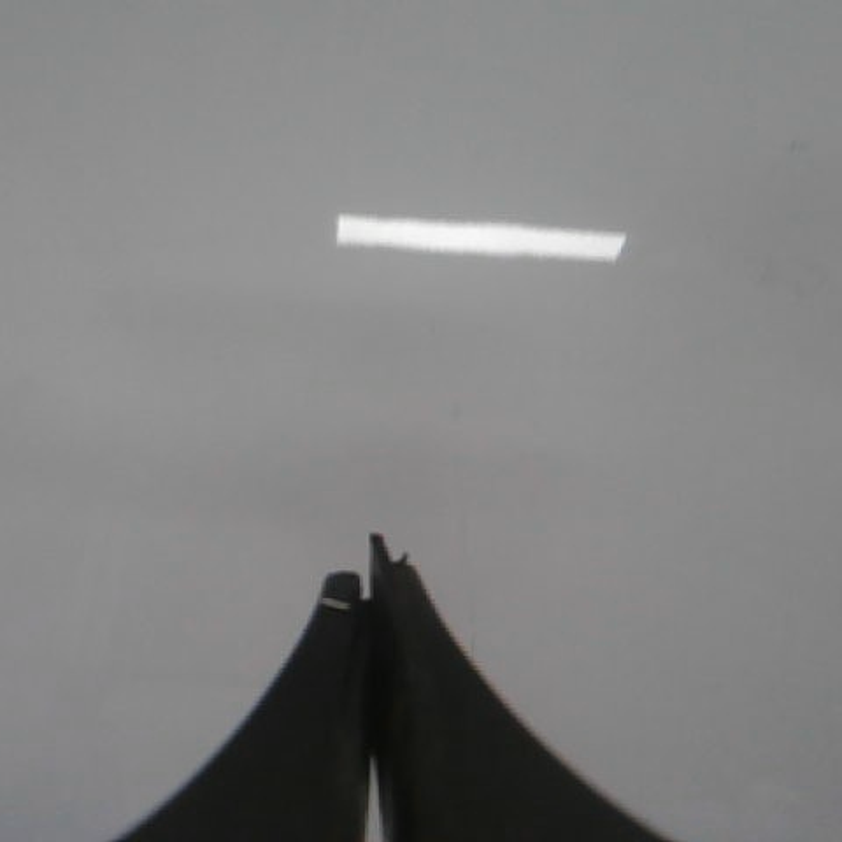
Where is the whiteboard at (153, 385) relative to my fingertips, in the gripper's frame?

Left by 9.7 cm / down by 5.8 cm / forward by 26.7 cm

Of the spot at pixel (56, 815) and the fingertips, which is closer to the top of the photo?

The fingertips

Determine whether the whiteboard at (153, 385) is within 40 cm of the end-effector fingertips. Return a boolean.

True

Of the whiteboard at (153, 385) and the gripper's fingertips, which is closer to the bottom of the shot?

The gripper's fingertips

